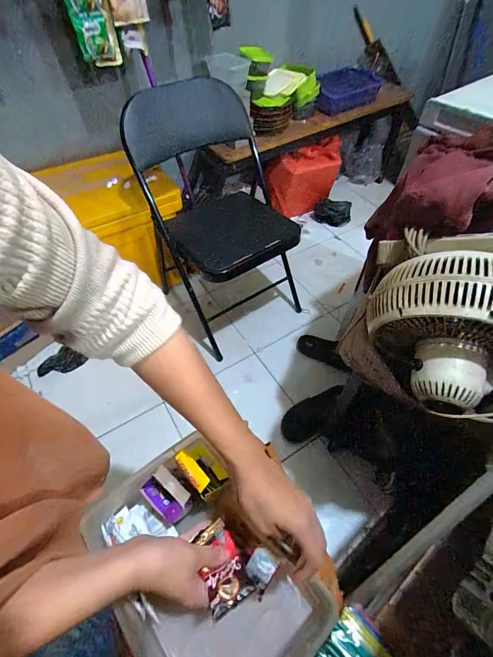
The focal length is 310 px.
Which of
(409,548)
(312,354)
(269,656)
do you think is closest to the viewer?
(269,656)

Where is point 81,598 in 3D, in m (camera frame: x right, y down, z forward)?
(-0.140, 0.229, 0.266)

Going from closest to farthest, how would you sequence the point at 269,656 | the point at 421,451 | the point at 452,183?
the point at 269,656
the point at 452,183
the point at 421,451

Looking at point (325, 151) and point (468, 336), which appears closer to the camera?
point (468, 336)

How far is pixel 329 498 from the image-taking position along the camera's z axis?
981 mm

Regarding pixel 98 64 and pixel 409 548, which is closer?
pixel 409 548

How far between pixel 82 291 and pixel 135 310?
2.30 inches

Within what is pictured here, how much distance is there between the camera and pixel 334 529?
0.926 m

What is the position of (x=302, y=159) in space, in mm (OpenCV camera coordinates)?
(280, -843, 1568)

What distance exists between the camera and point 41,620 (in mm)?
248

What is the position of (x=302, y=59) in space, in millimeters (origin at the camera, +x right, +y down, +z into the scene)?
(253, -1221, 1429)

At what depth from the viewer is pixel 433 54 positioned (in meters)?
1.669

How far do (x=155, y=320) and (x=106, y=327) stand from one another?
4.8cm

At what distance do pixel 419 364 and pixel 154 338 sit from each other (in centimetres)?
38.2

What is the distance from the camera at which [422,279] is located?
0.424 meters

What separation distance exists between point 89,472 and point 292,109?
1.615 metres

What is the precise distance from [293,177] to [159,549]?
1721 mm

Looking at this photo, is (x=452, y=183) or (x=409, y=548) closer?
(x=452, y=183)

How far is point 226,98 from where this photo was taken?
40.06 inches

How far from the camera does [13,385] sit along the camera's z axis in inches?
9.85

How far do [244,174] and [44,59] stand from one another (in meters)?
0.835

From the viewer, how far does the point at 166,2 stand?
1125 mm

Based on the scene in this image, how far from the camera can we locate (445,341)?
0.452 metres
